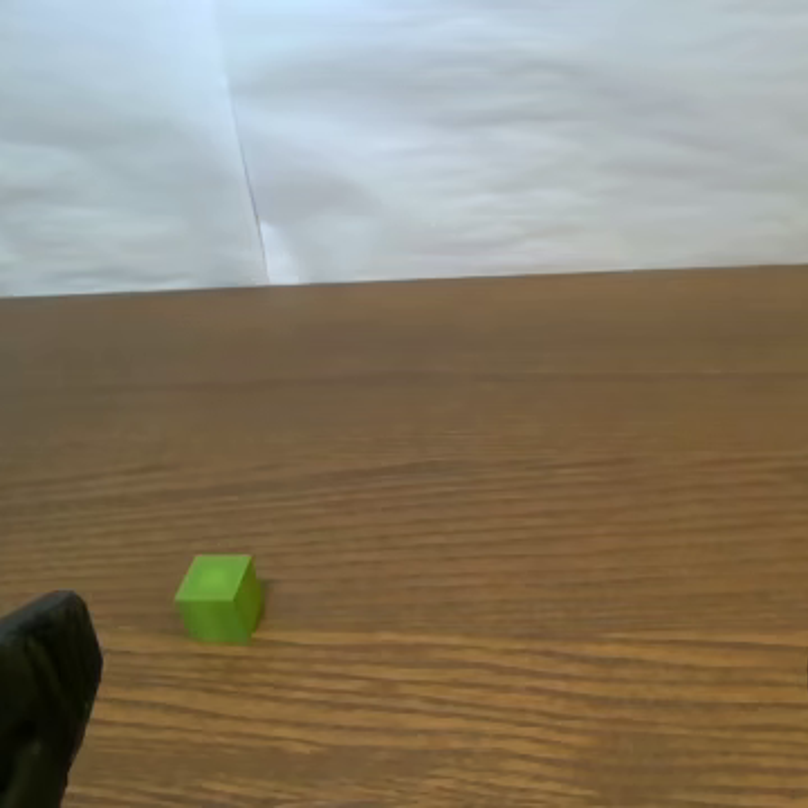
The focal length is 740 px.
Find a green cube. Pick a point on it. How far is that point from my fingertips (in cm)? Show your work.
Where the fingertips would meet: at (457, 630), depth ≈ 9.8 cm
Green cube: at (218, 595), depth ≈ 30.8 cm
Ahead = object depth − fingertip depth = 30.8 − 9.8 = 21.0 cm
Right of the fingertips ≈ -9.9 cm
Down from the fingertips ≈ 4.8 cm
Total distance = √(ahead² + right² + down²) = √(21.0² + (-9.9)² + 4.8²) = 23.7 cm
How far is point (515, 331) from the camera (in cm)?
54.6
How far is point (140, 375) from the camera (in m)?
0.533
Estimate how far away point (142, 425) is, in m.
0.476
